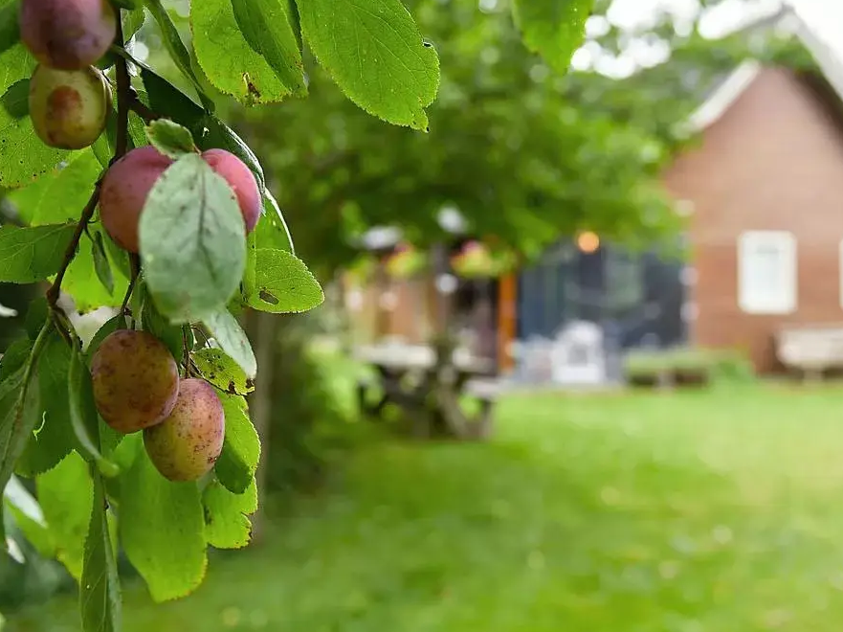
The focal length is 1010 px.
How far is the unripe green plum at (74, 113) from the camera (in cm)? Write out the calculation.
Edges: (69, 70), (69, 150)
Real size ≈ 3.5 cm
Size in pixels = 150 − 70 = 80 px
Depth = focal length × real size / size in pixels = 1010 × 3.5 / 80 = 44.2 cm
